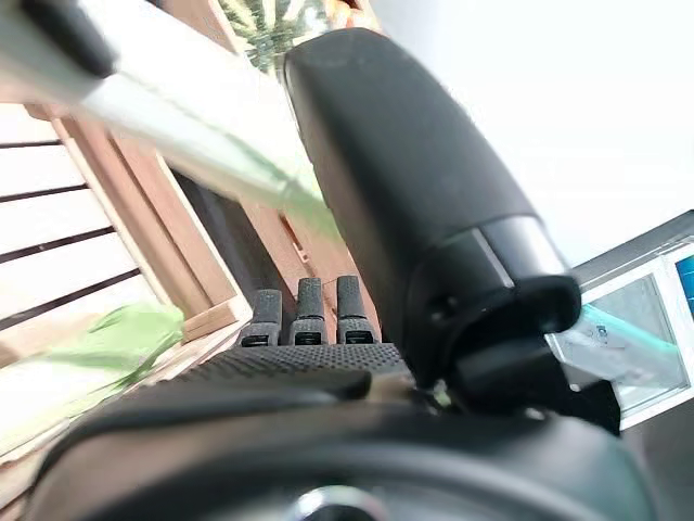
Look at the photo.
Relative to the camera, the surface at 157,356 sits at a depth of 42.1 cm.
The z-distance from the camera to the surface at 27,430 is 30.4 cm.
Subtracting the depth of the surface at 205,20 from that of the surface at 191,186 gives 8.2 cm.
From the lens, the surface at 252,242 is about 48.3 cm away.
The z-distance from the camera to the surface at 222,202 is 48.2 cm.
